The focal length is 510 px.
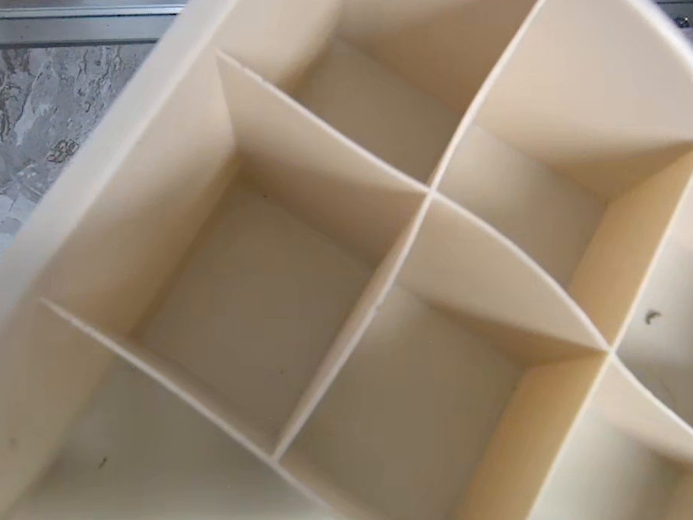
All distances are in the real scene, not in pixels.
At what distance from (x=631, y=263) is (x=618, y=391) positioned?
0.029 meters

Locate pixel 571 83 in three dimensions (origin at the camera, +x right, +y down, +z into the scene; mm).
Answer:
(54, -39, 135)

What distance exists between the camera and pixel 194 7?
0.315ft

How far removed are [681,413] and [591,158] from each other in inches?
2.68

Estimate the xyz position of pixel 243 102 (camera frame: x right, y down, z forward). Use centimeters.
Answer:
(-2.2, -3.1, 11.0)

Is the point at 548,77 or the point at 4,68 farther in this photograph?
the point at 4,68

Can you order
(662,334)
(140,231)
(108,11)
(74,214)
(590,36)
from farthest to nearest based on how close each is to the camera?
(108,11)
(662,334)
(590,36)
(140,231)
(74,214)

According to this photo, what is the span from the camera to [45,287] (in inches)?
3.24

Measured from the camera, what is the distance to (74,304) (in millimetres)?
93

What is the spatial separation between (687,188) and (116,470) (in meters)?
0.150

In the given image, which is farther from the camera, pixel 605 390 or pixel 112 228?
pixel 605 390

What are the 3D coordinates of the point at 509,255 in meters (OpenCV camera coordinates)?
(0.032, 0.000, 0.107)

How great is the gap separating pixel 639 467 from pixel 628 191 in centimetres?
6.9

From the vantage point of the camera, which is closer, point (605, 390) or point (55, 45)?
point (605, 390)

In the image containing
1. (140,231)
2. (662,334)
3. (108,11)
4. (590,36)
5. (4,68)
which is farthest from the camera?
(108,11)

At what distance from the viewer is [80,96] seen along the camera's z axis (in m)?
0.394

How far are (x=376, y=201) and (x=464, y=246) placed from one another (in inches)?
0.84

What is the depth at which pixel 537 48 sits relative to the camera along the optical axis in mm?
132

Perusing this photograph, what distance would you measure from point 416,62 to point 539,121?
0.037 meters

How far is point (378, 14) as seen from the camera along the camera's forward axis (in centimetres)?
14.4

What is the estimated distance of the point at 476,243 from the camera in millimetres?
110

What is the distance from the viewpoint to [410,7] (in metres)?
0.139

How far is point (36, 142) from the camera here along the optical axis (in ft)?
1.248
